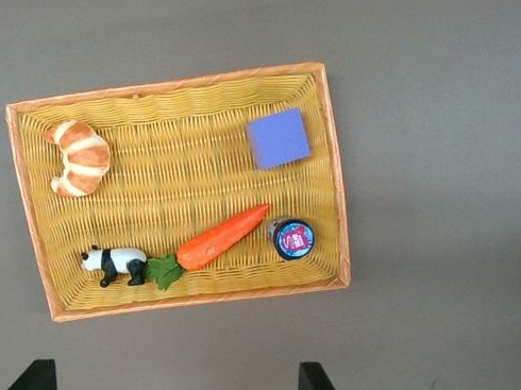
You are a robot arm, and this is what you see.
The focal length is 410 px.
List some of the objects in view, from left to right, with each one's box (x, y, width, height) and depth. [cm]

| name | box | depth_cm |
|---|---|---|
| yellow wicker basket | [6, 62, 344, 259] | 57.0 |
| croissant | [46, 120, 65, 77] | 52.2 |
| panda figurine | [81, 245, 66, 43] | 56.0 |
| orange carrot | [177, 204, 92, 67] | 54.8 |
| blue block | [247, 108, 63, 61] | 50.1 |

